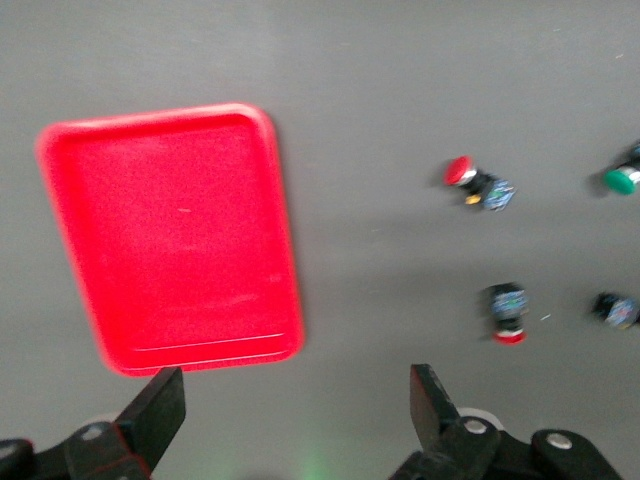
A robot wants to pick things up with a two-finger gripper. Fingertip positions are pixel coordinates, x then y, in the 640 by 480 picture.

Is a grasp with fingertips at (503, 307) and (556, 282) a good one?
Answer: No

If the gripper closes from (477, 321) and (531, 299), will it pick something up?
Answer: Yes

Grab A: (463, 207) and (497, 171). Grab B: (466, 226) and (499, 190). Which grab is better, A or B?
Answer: A

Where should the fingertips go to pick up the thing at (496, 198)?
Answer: [[459, 207], [489, 164]]

